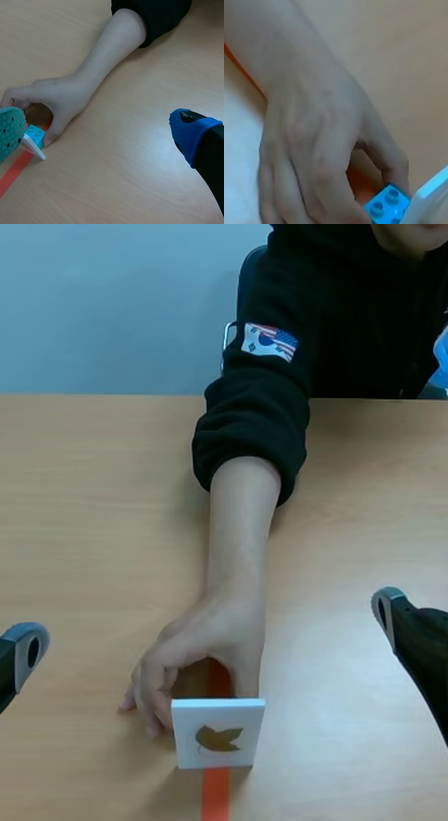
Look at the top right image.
<question>Straight-line distance, the light blue brick seen at (390,209) to the spot at pixel (404,220)? In inches, please. Just the number.</question>
<answer>2.4</answer>
<question>The spot at pixel (357,173) or the card seen at (427,204), which one's closer?</question>
<answer>card seen at (427,204)</answer>
<question>Tell me the distance from the viewpoint to the light blue brick seen at (390,209). In inches, please. Just the number.</question>
<answer>12.3</answer>
<question>Who is nearer to the camera, the spot at pixel (322,165) or the spot at pixel (412,93)?</question>
<answer>spot at pixel (322,165)</answer>
